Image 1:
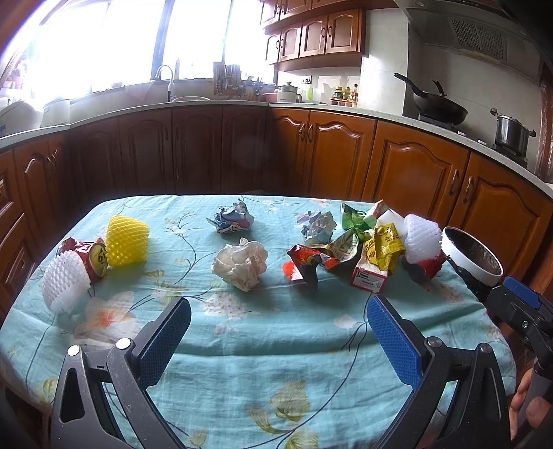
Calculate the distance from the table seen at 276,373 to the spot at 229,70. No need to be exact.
approx. 2.0 meters
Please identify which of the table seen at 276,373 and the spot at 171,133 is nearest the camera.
the table seen at 276,373
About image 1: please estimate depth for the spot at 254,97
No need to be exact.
approx. 1.6 meters
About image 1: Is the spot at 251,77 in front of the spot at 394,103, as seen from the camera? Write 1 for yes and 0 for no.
0
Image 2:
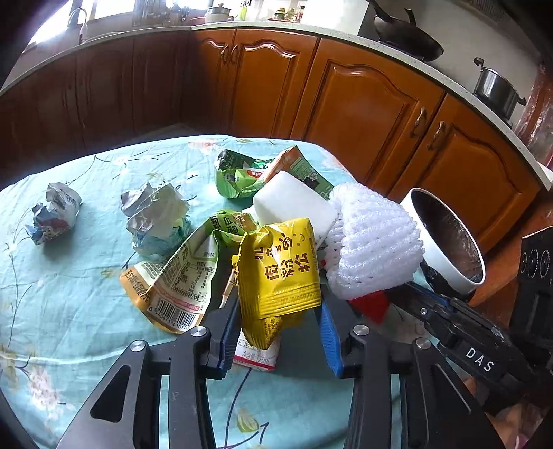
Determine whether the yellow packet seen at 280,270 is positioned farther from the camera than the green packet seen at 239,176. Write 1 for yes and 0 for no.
0
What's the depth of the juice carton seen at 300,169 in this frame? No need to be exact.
approx. 0.2 meters
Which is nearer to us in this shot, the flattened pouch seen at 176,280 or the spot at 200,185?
the flattened pouch seen at 176,280
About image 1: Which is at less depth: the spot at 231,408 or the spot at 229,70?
the spot at 231,408
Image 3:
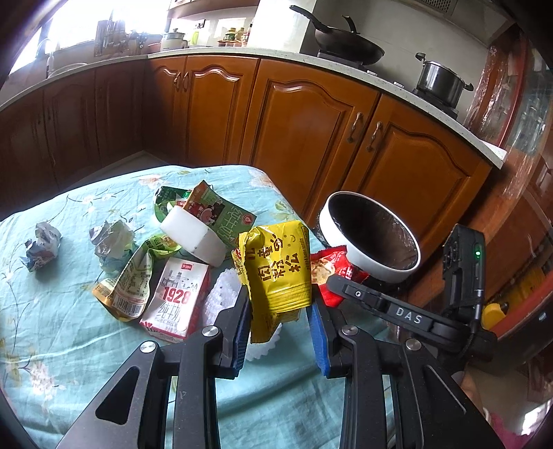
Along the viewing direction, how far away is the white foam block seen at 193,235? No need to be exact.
approx. 0.2 meters
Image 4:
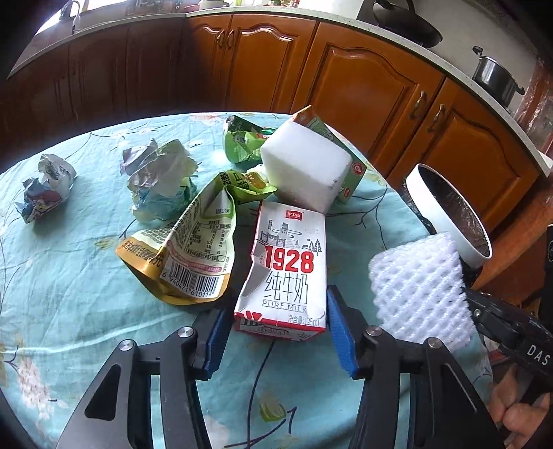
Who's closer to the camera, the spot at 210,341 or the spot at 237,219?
the spot at 210,341
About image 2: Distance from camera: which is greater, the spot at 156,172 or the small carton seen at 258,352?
the spot at 156,172
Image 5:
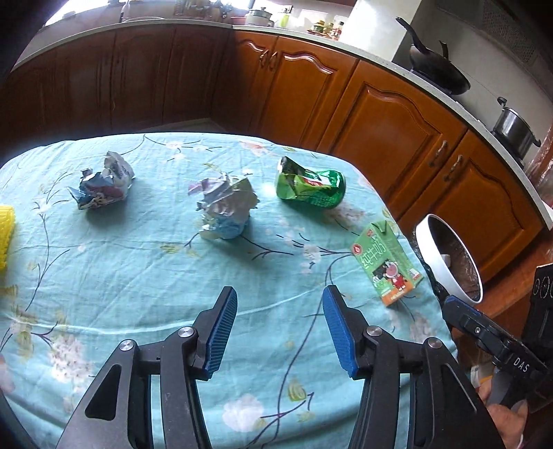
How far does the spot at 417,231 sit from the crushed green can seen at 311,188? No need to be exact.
approx. 0.2 meters
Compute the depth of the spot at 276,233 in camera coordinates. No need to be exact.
approx. 0.2 meters
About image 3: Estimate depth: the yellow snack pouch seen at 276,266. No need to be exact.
approx. 0.1 meters
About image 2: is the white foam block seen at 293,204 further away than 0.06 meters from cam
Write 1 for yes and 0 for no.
1
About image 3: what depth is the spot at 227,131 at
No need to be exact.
approx. 0.9 meters
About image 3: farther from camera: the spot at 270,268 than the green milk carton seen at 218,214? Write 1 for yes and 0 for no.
0
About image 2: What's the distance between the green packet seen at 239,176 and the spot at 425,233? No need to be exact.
approx. 0.2 meters
